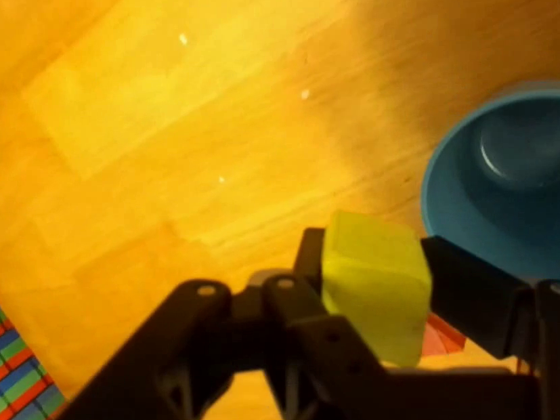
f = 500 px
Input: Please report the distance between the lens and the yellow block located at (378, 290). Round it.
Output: approx. 0.13 metres
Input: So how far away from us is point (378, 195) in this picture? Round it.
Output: approx. 0.29 metres
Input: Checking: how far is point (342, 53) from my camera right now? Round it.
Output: approx. 0.27 metres
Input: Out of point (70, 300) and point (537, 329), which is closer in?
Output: point (537, 329)
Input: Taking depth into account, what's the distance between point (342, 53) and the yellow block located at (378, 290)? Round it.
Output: approx. 0.17 metres
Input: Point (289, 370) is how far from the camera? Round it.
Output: approx. 0.10 metres
